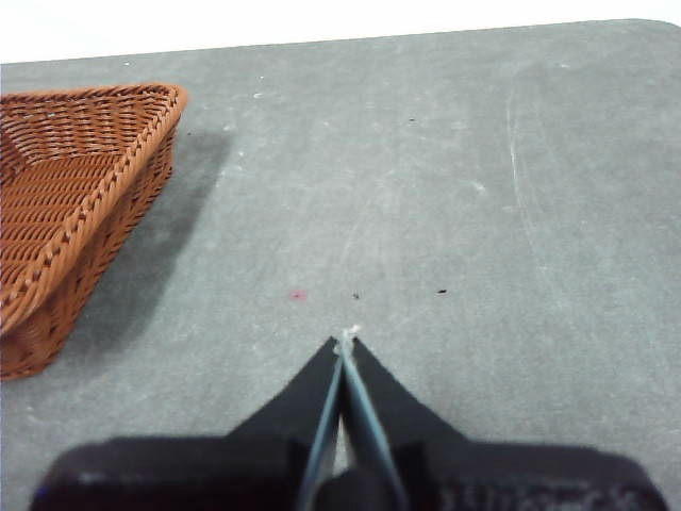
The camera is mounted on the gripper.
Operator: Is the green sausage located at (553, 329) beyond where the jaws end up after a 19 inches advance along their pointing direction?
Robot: Not in this picture
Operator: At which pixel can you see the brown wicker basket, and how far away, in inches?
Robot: (63, 202), 15.0 inches
